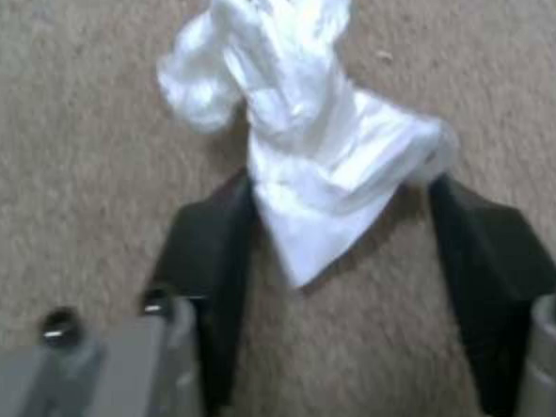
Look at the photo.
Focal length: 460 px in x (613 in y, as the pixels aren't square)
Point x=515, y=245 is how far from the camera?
It's 8.9 cm away.

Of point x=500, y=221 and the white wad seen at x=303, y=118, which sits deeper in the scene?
Probably the white wad seen at x=303, y=118.

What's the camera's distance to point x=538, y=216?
13.3 cm or so.

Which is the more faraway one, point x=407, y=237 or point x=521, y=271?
Point x=407, y=237 is further away.

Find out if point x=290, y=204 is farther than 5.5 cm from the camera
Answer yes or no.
yes

